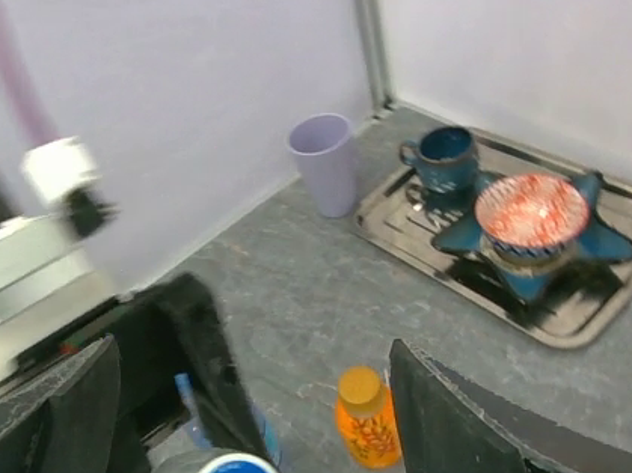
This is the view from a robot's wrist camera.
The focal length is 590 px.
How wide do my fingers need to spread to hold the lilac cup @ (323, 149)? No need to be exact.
I'd estimate 8 cm.
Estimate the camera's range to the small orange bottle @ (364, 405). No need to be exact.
52 cm from the camera.
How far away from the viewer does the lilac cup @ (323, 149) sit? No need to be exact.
Approximately 82 cm.
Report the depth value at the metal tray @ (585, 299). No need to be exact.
Somewhere near 65 cm.
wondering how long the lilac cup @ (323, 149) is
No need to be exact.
Best guess, 14 cm.
